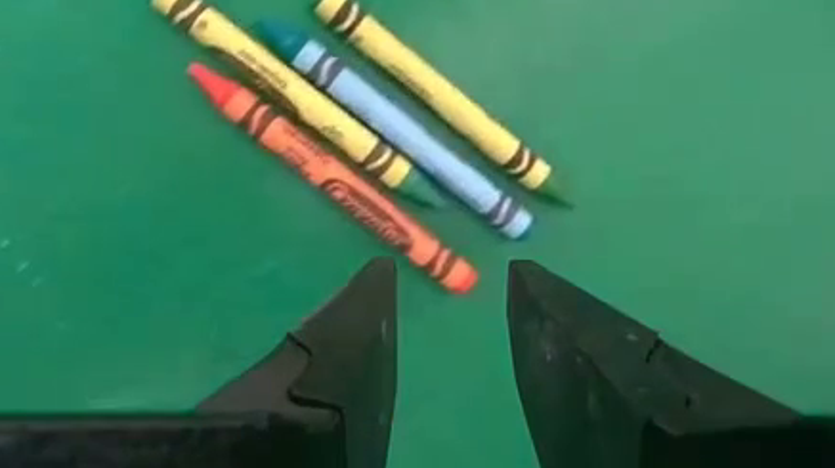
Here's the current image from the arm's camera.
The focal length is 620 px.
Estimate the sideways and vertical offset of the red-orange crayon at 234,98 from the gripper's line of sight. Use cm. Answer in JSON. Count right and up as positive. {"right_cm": -5.2, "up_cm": 2.1}
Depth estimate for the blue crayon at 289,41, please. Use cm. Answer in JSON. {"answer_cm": 15.9}
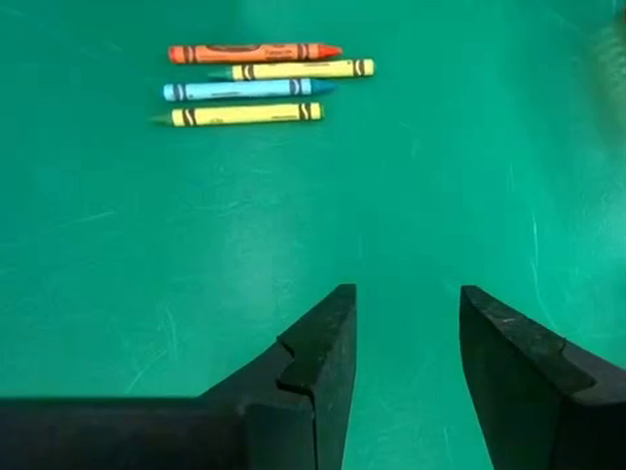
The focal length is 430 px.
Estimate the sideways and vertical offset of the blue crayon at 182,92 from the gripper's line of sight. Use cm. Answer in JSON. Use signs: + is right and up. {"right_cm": -11.3, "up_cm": 4.8}
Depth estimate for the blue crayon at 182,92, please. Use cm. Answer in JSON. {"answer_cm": 22.5}
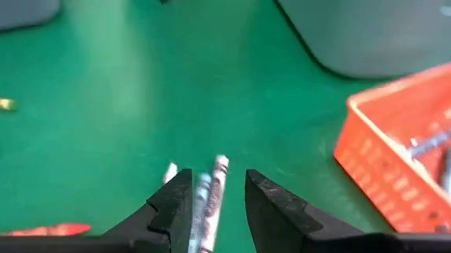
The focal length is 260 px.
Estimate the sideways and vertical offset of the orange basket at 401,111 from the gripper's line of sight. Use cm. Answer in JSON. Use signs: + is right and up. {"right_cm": 15.1, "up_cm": 0.6}
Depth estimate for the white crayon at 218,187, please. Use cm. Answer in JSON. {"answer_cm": 17.8}
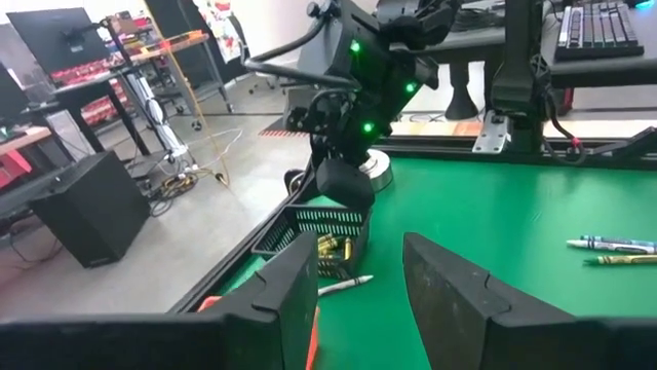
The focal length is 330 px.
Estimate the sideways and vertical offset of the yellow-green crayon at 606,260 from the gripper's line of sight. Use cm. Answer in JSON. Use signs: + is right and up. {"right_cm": 30.6, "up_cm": -15.2}
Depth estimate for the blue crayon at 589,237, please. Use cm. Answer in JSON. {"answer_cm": 40.8}
